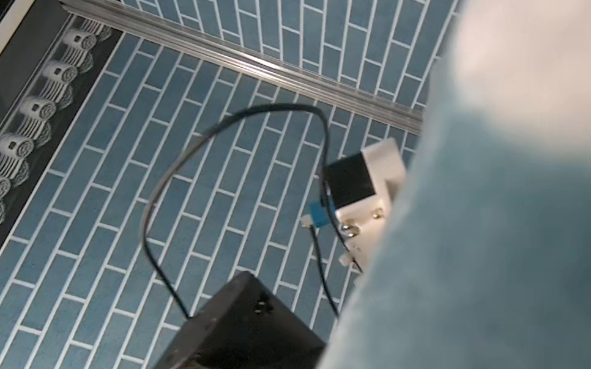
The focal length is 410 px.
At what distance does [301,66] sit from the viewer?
35.01 inches

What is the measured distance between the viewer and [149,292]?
739mm

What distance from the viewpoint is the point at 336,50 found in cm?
81.5

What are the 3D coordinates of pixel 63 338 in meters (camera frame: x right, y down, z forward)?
(-0.364, 0.236, 0.710)

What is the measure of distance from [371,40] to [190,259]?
48.3cm

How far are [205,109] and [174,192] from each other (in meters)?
0.171

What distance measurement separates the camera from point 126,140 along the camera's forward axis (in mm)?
853

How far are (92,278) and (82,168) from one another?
19.1cm

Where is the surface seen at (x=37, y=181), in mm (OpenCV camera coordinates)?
(-435, 5, 819)

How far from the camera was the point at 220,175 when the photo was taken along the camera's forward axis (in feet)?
2.709

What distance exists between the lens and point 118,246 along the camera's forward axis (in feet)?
2.531

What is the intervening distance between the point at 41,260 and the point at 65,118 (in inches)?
9.91

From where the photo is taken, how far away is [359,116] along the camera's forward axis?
34.73 inches

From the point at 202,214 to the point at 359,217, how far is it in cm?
60.3

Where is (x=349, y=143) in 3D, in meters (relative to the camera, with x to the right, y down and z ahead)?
(0.115, -0.073, 0.857)

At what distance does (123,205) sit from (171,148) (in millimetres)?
130

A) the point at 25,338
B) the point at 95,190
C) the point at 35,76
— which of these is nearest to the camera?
the point at 25,338

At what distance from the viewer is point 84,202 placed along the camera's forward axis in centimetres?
80.4

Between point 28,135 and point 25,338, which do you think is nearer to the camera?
point 25,338

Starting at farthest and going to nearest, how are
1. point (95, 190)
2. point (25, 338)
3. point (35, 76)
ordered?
point (35, 76), point (95, 190), point (25, 338)

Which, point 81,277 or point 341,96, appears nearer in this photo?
point 81,277

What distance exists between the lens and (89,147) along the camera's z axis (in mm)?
846
